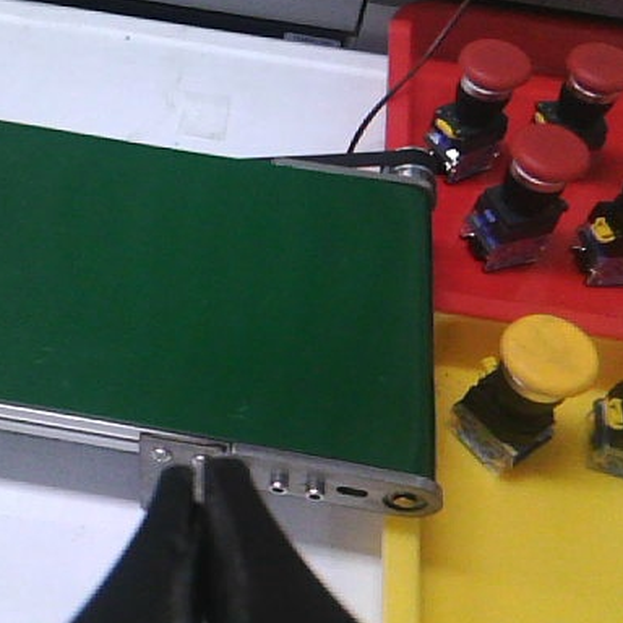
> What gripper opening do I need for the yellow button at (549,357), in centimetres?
~3.7 centimetres
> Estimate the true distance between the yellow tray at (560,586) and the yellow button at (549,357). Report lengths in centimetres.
~10.0 centimetres
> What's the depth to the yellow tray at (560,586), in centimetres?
~33.5 centimetres
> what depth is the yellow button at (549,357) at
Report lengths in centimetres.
~31.4 centimetres
